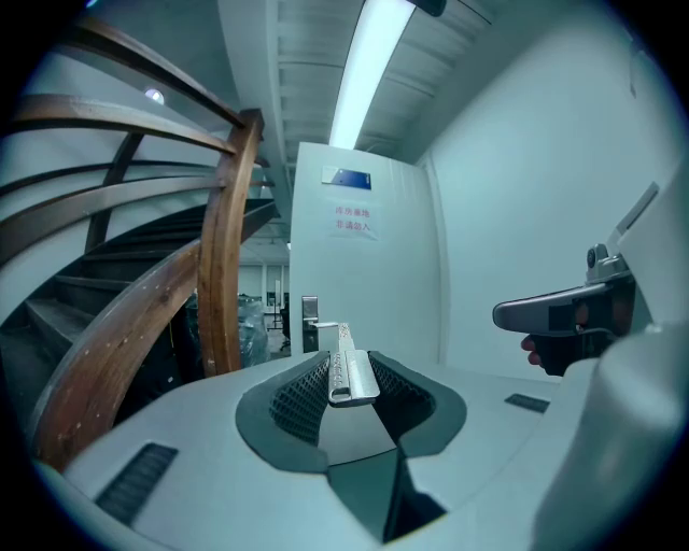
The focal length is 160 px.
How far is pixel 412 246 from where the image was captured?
87.9cm

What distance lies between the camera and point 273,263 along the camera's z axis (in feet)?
10.679

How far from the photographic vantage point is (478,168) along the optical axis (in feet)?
1.981

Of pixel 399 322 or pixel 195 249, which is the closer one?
pixel 195 249

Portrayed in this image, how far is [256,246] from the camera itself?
318.5cm

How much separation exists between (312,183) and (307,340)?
0.764 meters

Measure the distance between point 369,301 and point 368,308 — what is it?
0.032 meters

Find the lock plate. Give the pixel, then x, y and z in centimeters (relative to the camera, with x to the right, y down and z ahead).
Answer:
(311, 321), at (-15.5, 21.1, 70.4)

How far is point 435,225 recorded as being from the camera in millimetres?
938

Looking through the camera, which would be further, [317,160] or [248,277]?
[248,277]

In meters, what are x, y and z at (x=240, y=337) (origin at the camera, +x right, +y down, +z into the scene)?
(-0.795, 0.476, 1.055)

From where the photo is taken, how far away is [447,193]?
825 mm

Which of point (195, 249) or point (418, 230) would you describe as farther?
point (418, 230)

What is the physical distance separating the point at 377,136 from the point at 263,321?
2.019m

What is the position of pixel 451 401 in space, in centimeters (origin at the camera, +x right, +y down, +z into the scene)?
(3.7, 4.4, 4.2)

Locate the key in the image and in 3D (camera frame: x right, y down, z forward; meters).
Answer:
[347, 363], at (0.001, 0.057, 0.096)

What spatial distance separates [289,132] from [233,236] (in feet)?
3.795

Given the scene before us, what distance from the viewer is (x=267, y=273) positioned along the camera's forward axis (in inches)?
136.38

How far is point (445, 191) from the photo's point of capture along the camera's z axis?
33.01 inches
